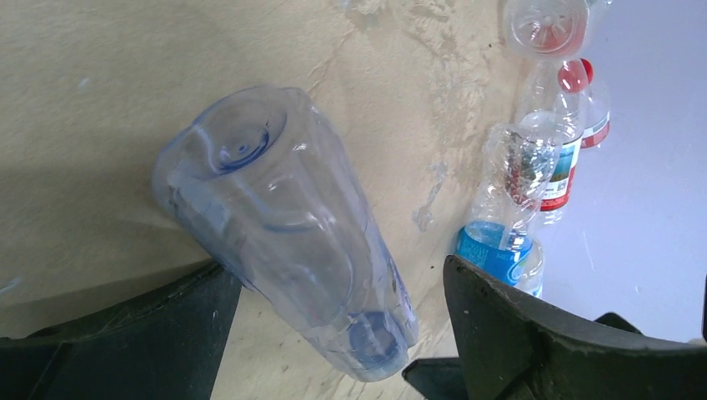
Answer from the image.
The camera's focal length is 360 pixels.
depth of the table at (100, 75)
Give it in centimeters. 9.8 centimeters
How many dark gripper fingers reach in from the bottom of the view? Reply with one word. Two
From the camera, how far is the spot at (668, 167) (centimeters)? 48.4 centimeters
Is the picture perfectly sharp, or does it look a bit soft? It looks a bit soft, with little fine detail on the nearest bottle.
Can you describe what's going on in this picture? A clear, bluish plastic bottle without a label lies on a tan surface between two dark gripper fingers. More plastic bottles, some with red or blue labels, are gathered along the right side. Beyond them is a plain, pale greyish-blue area.
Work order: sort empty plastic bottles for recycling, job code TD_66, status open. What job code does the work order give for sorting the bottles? TD_66
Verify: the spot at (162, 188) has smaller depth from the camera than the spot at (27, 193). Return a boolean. False
